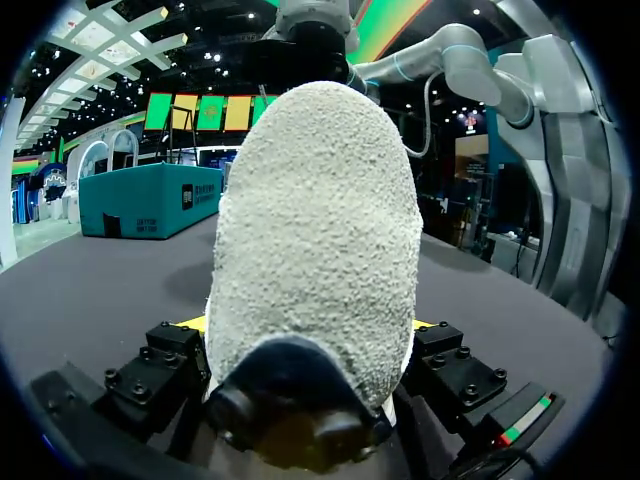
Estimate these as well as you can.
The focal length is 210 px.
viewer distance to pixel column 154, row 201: 0.297 metres
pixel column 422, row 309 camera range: 0.174 metres
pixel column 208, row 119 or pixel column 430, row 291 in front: pixel column 430, row 291
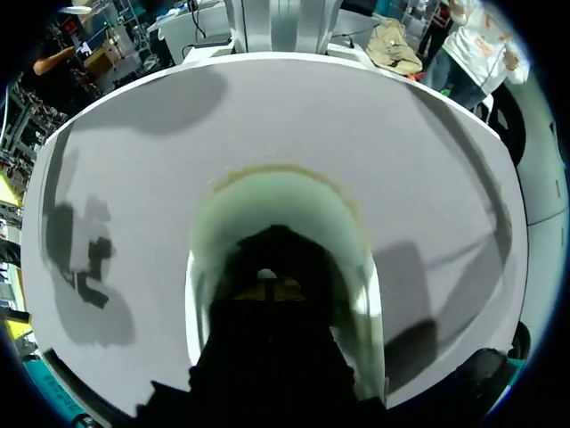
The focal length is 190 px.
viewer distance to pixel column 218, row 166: 0.164 metres
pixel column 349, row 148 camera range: 0.173 metres
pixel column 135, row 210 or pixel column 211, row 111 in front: pixel column 135, row 210
